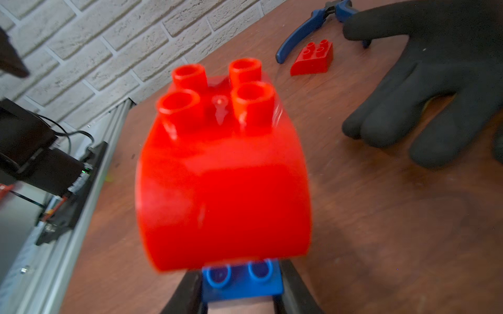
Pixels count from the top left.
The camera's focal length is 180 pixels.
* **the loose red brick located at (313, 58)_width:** 4 cm.
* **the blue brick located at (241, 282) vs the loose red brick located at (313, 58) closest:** The blue brick.
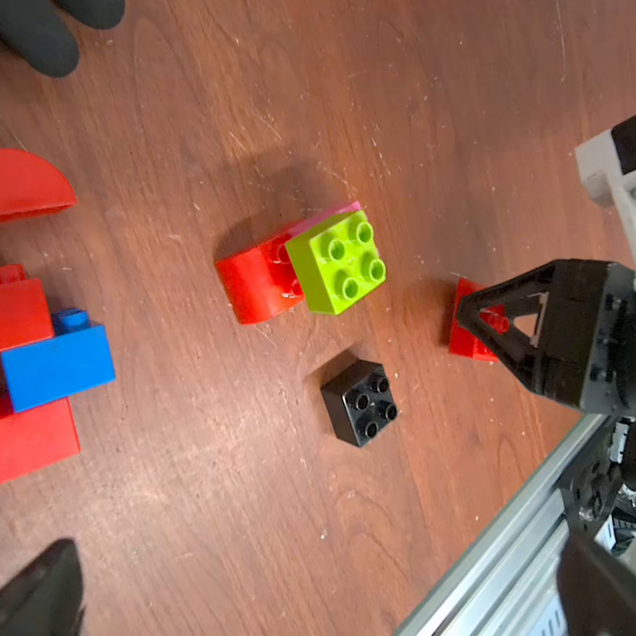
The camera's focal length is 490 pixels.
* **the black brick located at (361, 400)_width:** 4 cm.
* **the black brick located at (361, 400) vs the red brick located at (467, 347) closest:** The black brick.
